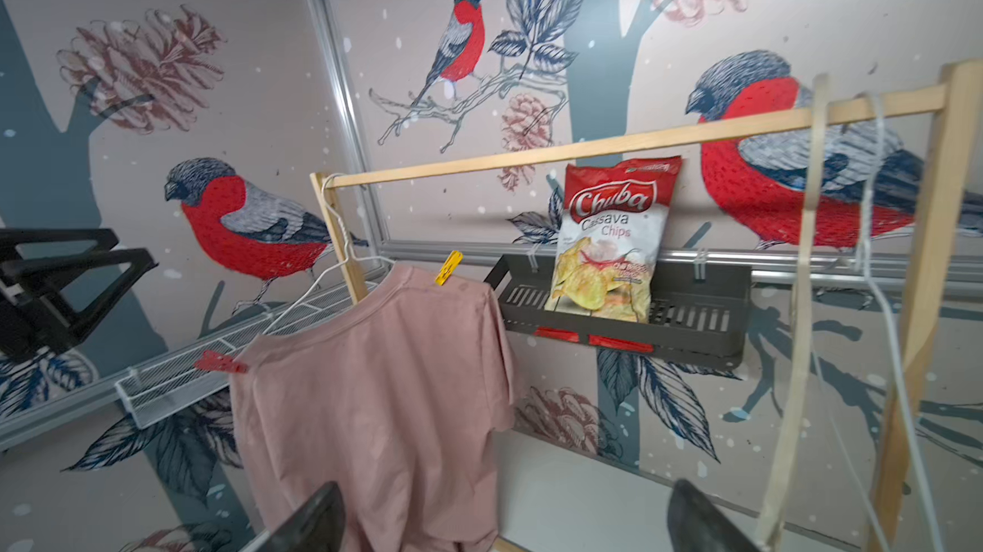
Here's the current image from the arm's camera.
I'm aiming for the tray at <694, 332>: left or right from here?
Right.
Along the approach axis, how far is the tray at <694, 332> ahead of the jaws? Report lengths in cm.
32.0 cm.
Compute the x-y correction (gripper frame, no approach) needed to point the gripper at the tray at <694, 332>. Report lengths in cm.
22.6 cm right; 16.4 cm down.
